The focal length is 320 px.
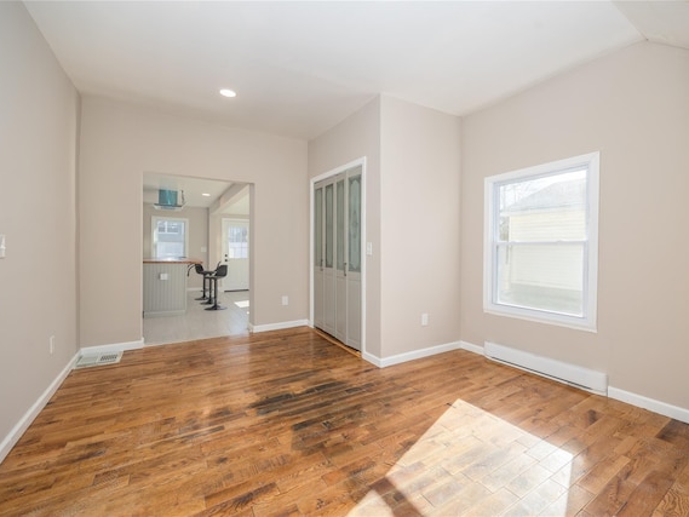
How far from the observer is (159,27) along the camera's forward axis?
2417mm

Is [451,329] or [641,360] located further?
[451,329]

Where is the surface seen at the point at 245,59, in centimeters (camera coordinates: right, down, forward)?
(-85, -171, 281)

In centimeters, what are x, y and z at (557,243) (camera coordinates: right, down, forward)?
(205, -14, 303)

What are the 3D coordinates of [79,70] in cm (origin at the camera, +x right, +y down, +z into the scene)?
(-242, -172, 306)

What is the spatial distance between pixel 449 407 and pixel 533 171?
2.37m

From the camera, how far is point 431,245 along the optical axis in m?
3.70

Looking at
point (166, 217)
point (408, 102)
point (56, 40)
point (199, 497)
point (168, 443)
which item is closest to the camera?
point (199, 497)

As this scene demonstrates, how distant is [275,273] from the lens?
478 centimetres

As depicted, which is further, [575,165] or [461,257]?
[461,257]

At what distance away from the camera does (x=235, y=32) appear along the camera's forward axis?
8.03 ft

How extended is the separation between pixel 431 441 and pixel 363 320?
1.68m

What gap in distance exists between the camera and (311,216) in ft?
15.8

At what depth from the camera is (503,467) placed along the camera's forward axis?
70.7 inches

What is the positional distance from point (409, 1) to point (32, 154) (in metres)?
2.78

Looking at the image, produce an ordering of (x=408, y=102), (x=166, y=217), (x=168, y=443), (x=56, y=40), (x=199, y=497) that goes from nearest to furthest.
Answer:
(x=199, y=497) → (x=168, y=443) → (x=56, y=40) → (x=408, y=102) → (x=166, y=217)

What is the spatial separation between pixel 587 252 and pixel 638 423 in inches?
52.8

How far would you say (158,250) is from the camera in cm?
949

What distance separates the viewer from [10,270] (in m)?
2.03

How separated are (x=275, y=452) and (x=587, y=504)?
1.66 meters

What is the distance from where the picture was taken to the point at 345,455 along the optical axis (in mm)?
1923

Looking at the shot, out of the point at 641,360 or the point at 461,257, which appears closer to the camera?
the point at 641,360

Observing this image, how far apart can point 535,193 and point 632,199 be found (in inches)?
33.4
